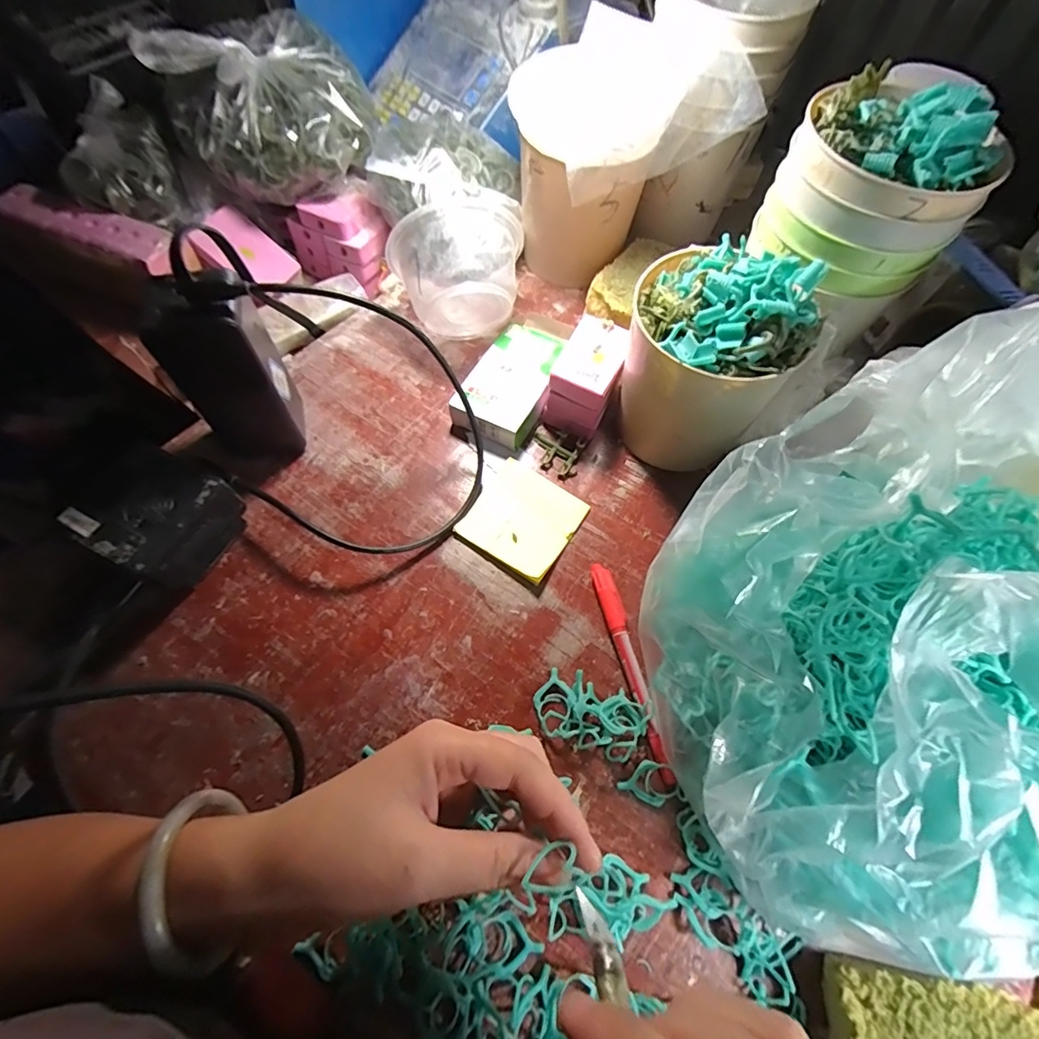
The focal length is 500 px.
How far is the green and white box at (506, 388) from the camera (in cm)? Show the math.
Opposite edges: (536, 329), (485, 446)
Physical size across the view ≈ 10.5 cm
Size in the image = sqrt((536 - 485)^2 + (446 - 329)^2) = 128 px
Depth = focal length * physical size / size in the image = 500 * 10.5 / 128 = 41.0 cm
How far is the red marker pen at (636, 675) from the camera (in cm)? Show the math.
Opposite edges: (598, 563), (668, 785)
Physical size across the view ≈ 15.2 cm
Size in the image = sqrt((668 - 598)^2 + (785 - 563)^2) = 233 px
Depth = focal length * physical size / size in the image = 500 * 15.2 / 233 = 32.6 cm
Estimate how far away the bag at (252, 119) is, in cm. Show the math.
Opposite edges: (131, 35), (363, 168)
Physical size across the view ≈ 22.2 cm
Size in the image = sqrt((363 - 131)^2 + (168 - 35)^2) = 267 px
Depth = focal length * physical size / size in the image = 500 * 22.2 / 267 = 41.6 cm
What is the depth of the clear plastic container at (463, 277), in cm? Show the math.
Opposite edges: (457, 197), (457, 340)
Physical size across the view ≈ 12.2 cm
Size in the image = 340 - 197 = 143 px
Depth = focal length * physical size / size in the image = 500 * 12.2 / 143 = 42.7 cm
